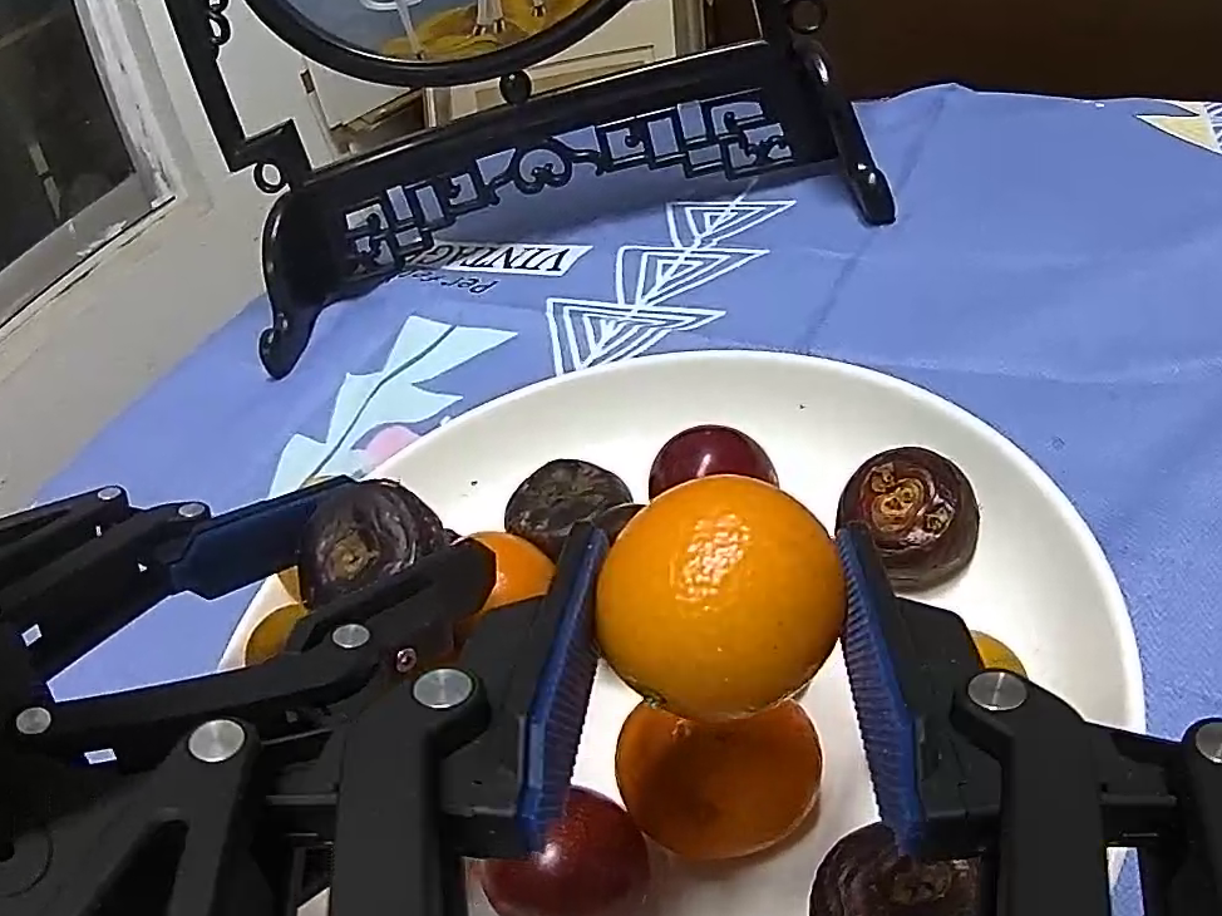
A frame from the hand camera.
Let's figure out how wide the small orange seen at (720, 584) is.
Approximately 1.4 in
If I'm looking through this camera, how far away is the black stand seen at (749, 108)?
Approximately 18.0 in
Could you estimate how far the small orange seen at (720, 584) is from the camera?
Approximately 3.9 in
